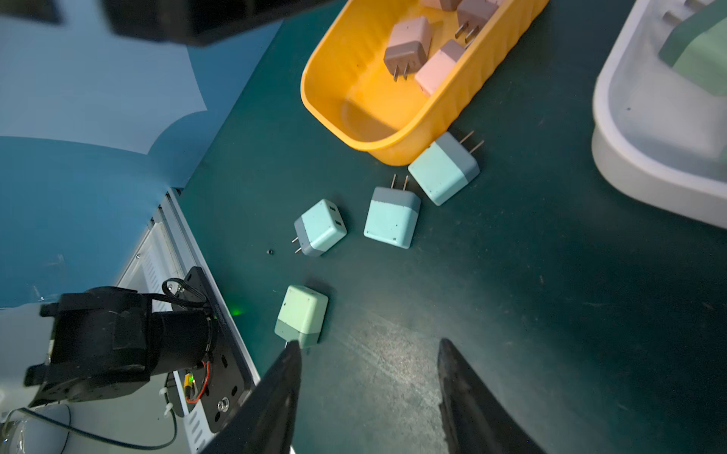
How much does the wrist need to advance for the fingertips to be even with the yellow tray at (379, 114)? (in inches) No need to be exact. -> 10 in.
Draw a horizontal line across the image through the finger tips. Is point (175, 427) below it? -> Yes.
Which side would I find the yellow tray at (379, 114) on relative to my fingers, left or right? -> Right.
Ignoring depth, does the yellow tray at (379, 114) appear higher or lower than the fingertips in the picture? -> Higher.
